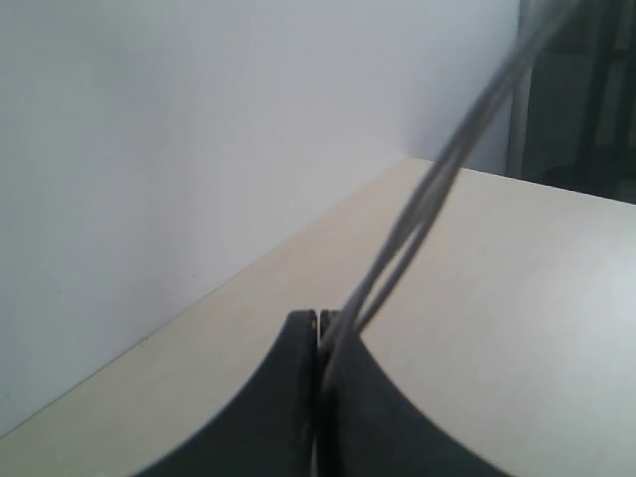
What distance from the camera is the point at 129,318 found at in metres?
0.61

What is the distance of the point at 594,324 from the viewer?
1.920 feet

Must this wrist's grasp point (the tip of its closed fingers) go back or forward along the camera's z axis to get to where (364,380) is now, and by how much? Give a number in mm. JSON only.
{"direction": "back", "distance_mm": 35}

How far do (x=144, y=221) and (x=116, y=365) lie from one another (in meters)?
0.19

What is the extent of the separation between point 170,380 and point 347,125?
482 millimetres

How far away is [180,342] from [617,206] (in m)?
0.70

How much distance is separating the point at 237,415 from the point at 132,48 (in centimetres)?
50.7

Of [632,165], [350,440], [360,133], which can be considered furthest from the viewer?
[632,165]

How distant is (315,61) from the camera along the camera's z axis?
72.1cm

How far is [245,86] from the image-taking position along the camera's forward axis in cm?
63.4

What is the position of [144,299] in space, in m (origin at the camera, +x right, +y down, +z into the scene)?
(-0.216, 0.105, 0.619)

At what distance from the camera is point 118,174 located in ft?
1.76

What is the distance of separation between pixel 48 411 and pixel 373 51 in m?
0.69

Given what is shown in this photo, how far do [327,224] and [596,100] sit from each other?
236.2 centimetres

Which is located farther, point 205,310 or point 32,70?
point 205,310

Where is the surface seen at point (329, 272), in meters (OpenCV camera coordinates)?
(0.020, 0.085, 0.732)

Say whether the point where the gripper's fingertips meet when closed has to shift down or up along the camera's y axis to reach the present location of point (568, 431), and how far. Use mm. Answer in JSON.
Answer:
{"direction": "down", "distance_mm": 174}

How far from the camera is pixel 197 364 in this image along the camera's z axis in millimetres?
606

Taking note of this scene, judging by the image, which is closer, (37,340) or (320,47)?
(37,340)

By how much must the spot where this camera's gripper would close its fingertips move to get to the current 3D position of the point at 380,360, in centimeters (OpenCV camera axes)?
(7.3, 13.7, 45.5)

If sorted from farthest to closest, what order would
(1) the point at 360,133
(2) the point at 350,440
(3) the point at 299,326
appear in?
1. (1) the point at 360,133
2. (3) the point at 299,326
3. (2) the point at 350,440

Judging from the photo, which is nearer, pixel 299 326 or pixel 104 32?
pixel 299 326

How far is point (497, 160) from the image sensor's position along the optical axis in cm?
150.2

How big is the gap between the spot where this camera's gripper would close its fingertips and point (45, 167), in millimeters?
451

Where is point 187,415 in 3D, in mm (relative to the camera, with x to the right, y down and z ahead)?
(-142, 219, 541)

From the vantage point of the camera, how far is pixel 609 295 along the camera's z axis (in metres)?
0.62

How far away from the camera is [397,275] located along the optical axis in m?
0.70
